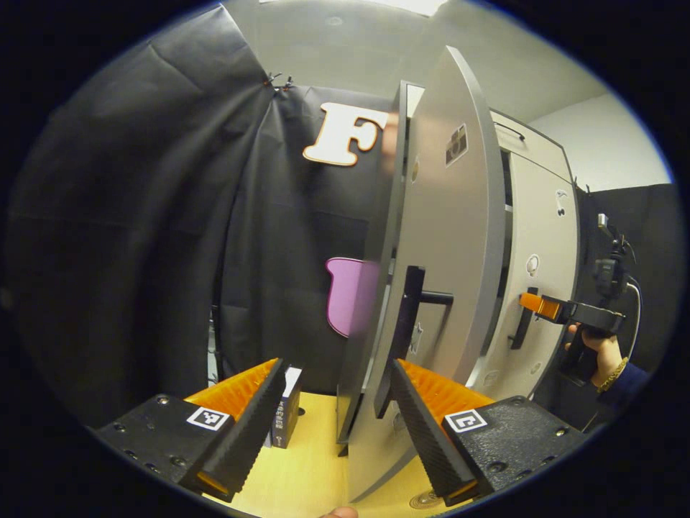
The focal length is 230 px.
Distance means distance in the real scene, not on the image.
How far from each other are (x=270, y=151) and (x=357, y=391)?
2.536 feet

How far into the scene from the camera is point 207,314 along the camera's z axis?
508 mm

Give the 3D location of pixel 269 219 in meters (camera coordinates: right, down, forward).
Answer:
(-0.223, -0.134, 0.642)

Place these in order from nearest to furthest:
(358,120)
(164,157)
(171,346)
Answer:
(164,157) < (171,346) < (358,120)

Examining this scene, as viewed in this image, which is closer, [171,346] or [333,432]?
[171,346]

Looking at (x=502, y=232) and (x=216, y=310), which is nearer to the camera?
(x=502, y=232)

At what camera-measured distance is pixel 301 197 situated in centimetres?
65.2

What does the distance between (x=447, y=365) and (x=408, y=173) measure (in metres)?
0.335

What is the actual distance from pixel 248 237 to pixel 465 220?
567 millimetres

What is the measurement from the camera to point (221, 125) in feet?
1.371

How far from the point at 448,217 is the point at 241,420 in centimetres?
20.9

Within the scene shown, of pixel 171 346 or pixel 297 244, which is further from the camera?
pixel 297 244

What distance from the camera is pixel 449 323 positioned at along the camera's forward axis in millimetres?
146

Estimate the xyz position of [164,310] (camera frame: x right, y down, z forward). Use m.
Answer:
(-0.414, 0.132, 0.397)

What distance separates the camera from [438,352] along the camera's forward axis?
0.490 ft

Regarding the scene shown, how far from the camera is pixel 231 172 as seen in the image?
1.694 feet

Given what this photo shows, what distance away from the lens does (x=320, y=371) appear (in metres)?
0.673

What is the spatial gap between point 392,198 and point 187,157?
430 mm

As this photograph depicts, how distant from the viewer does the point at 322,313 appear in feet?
2.180

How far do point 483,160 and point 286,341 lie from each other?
71.2 centimetres

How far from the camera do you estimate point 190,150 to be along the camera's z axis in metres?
0.354

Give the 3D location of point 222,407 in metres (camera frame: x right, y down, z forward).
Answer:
(-0.054, 0.075, 0.071)

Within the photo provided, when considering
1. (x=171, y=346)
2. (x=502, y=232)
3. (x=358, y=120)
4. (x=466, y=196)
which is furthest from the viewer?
(x=358, y=120)
